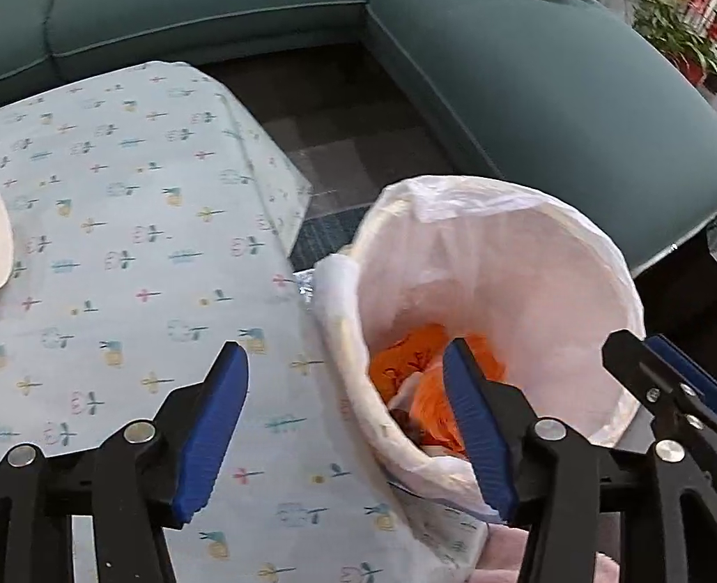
How far away from the viewer does the white-lined trash bin at (551, 229) sit? Report lengths in cm.
Answer: 34.8 cm.
Estimate the camera's range to point (672, 217). Report lengths in cm.
Answer: About 54.0 cm from the camera.
Between the white-lined trash bin at (551, 229) and the light blue patterned cloth at (98, 215), what's the distance? Report lengths in cm.
Answer: Close to 38.0 cm.
For this photo, is the light blue patterned cloth at (98, 215) or the orange plastic bag at (412, 361) closer to the camera?
Answer: The light blue patterned cloth.
20 cm: is point (56, 249) farther than that from the camera? Write 1 for yes and 0 for no.
Answer: 1
